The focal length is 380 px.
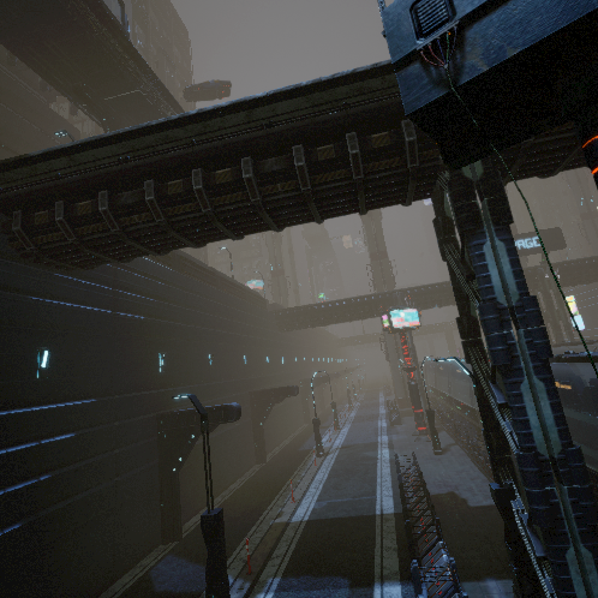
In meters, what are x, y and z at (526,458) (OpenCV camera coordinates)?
(4.45, 3.07, 7.70)

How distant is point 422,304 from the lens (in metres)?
37.3

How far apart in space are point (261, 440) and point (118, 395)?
602 inches

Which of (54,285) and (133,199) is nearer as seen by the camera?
(133,199)

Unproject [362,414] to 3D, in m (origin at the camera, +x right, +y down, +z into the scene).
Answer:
(7.37, 13.31, 45.87)

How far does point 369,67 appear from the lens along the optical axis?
26.5 ft

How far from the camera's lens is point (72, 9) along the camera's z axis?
1679 cm

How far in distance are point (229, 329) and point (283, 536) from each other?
14.3 metres

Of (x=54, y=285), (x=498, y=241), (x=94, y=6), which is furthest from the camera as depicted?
(x=94, y=6)

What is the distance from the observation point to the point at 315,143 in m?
9.40

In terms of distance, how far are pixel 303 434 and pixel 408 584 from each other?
2808 cm

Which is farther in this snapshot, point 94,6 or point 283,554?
point 94,6

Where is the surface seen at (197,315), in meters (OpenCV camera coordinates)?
(-5.83, 0.84, 22.31)

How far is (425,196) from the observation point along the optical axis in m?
10.8

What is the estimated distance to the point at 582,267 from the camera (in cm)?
3453

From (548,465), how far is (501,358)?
6.94 ft

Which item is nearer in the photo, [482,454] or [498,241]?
[498,241]

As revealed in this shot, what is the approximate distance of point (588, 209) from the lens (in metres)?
54.0

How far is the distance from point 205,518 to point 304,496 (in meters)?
9.91

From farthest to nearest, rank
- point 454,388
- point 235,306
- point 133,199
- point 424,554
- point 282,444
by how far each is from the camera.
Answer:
point 282,444 > point 454,388 > point 235,306 > point 424,554 > point 133,199

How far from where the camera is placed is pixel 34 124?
1095 inches

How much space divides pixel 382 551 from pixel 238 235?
10986mm

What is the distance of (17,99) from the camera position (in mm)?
25376
